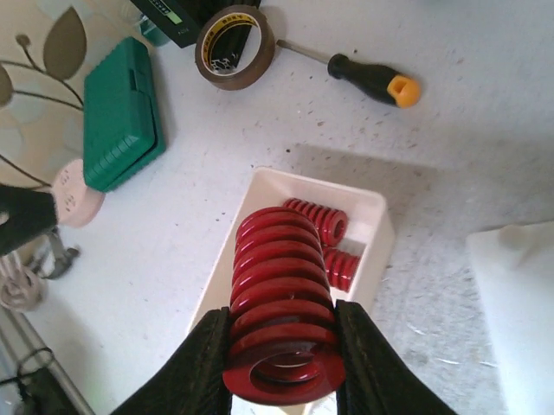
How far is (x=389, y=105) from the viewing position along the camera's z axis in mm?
302

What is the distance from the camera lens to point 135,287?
0.39 metres

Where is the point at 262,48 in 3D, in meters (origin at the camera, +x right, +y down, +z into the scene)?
(-0.013, -0.178, 0.380)

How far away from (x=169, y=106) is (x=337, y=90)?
25.0 centimetres

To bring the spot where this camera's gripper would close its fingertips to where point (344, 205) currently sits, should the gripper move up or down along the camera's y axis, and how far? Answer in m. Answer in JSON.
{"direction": "up", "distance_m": 0.034}

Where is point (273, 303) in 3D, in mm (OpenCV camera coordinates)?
(0, 24, 83)

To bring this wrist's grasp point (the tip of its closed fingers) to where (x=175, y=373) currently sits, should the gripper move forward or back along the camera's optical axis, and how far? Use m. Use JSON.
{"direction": "back", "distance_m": 0.035}

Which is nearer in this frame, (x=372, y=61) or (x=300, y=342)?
(x=300, y=342)

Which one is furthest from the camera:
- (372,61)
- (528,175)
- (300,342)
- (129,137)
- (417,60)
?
(129,137)

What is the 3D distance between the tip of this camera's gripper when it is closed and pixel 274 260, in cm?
1.7

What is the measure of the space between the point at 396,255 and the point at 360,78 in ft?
0.52

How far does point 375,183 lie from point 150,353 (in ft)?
0.93

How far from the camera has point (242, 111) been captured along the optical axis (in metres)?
0.39

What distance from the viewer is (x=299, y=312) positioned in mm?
81

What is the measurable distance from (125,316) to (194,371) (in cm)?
37.5

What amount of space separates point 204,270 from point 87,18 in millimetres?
464

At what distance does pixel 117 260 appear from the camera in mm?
425

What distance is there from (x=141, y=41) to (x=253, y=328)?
608 mm

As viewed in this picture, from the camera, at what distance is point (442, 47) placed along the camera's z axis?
11.52 inches

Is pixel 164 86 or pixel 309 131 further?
pixel 164 86

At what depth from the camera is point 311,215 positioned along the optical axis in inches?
10.64

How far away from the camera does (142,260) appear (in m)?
0.40

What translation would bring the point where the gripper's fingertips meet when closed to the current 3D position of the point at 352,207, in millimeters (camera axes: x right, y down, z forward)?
(58, -32, 159)

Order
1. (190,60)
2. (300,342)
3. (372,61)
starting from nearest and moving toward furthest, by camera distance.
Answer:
(300,342) → (372,61) → (190,60)

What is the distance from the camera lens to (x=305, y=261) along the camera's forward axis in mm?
98

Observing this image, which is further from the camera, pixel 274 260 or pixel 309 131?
pixel 309 131

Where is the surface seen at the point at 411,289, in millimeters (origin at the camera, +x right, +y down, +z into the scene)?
(101, 61, 247)
